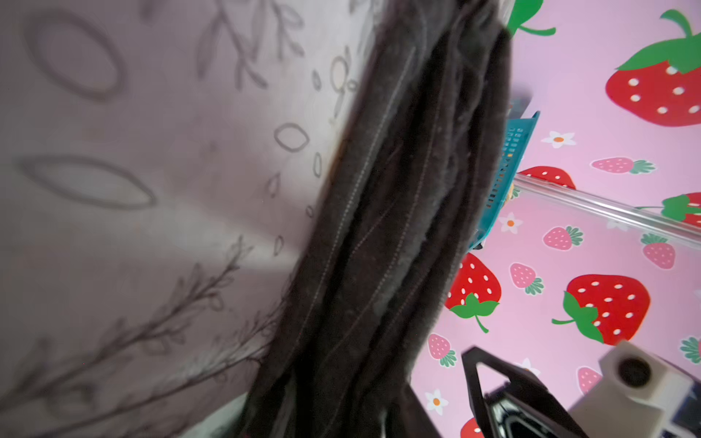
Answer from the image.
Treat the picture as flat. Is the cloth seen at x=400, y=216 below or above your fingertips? In the picture, the cloth seen at x=400, y=216 is above the fingertips.
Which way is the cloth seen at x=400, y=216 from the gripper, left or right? Easy: right.
